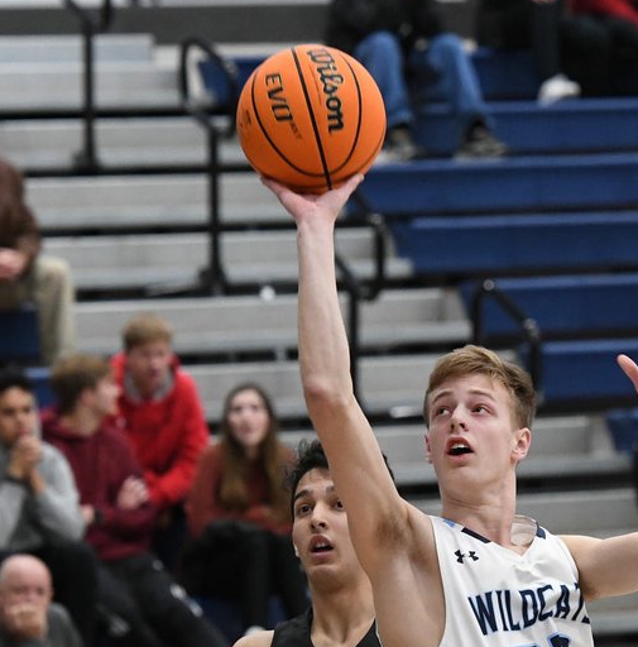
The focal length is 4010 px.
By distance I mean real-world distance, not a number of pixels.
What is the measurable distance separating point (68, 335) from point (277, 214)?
3226mm

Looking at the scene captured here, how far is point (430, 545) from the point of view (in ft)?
20.5

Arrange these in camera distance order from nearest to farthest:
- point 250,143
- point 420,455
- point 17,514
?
point 250,143 → point 17,514 → point 420,455

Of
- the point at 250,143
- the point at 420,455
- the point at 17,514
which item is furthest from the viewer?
the point at 420,455

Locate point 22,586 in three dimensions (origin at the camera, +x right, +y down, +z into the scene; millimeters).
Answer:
(-925, 820, 12494)

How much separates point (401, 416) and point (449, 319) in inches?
55.5

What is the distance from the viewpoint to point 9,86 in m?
20.0

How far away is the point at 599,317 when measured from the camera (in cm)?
1794

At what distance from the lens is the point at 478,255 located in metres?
18.5

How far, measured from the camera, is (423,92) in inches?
784

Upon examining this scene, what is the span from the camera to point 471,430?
21.0 feet

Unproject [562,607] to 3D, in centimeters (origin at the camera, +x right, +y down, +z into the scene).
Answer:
(39, 45, 640)

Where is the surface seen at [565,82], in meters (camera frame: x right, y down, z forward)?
(1.28, -1.25, 20.78)

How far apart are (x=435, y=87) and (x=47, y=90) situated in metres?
1.97

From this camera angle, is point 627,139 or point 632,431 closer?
point 632,431

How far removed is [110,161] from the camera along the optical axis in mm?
19255

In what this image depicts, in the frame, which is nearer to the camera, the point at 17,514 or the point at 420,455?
the point at 17,514

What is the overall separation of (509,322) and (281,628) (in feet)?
34.3

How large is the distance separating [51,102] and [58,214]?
1.57 m

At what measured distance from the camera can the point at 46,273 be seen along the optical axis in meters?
16.1

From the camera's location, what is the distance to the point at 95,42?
21619 millimetres

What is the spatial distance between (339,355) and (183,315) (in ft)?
37.8

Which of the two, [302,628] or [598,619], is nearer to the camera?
[302,628]
